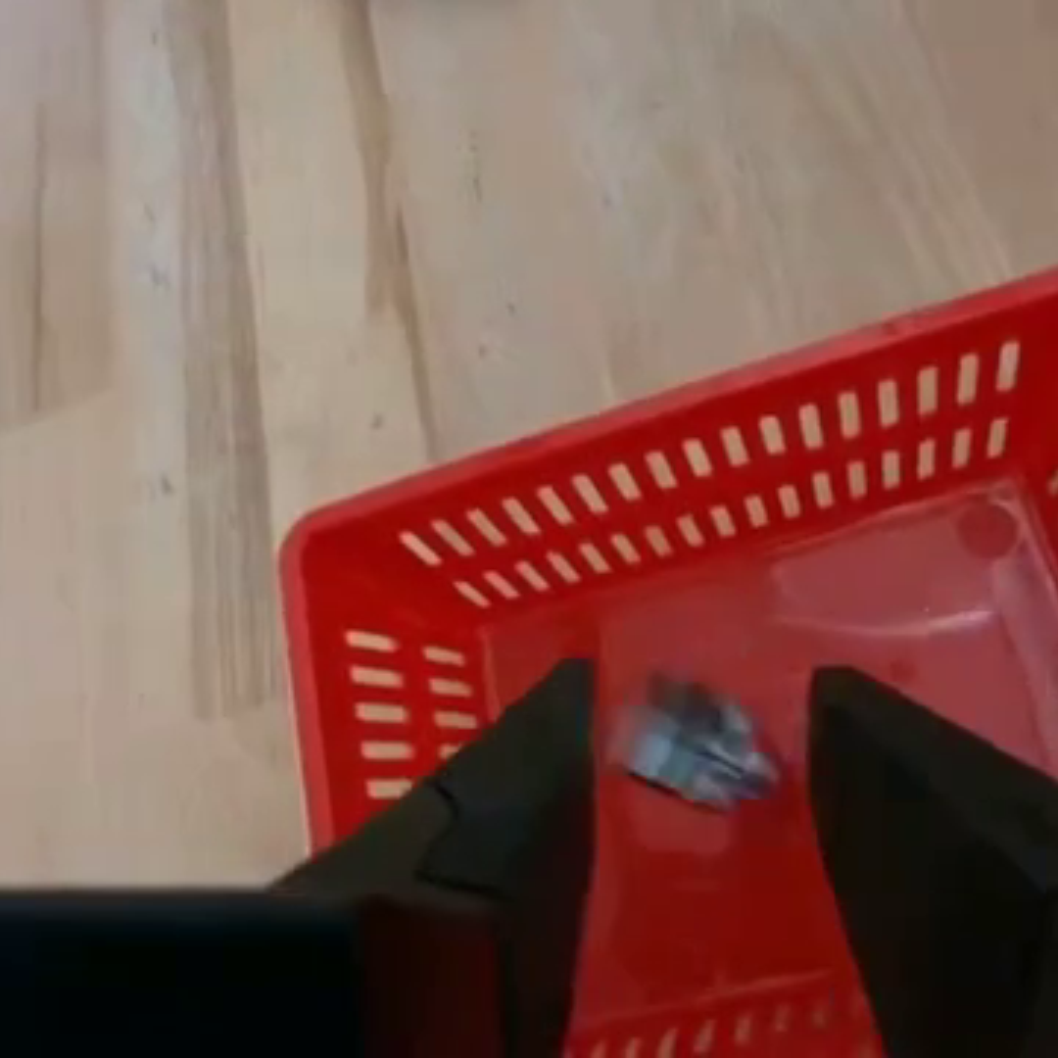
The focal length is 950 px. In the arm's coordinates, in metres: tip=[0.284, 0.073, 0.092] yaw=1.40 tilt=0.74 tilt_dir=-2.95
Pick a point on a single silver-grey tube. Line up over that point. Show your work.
Single silver-grey tube: at (695, 745)
Where the gripper would land: (798, 763)
Offset right in the image ≈ -0.019 m
Offset up in the image ≈ 0.003 m
Image right, in the arm's axes = (cos(yaw), sin(yaw)) = (cos(1.40), sin(1.40)) = (0.170, 0.985)
Image up, in the arm's axes = (-sin(yaw), cos(yaw)) = (-0.985, 0.170)
Move = offset right × image right + offset up × image up = -0.019 × (0.170, 0.985) + 0.003 × (-0.985, 0.170) = (-0.006, -0.018) m
Goal = tip + move = (0.284, 0.073) + (-0.006, -0.018) = (0.278, 0.055) m
Distance to move = √((-0.006)² + (-0.018)²) = 0.019 m
Lined up to begin with (within 0.02 m)? 0.019 < 0.02, so yes
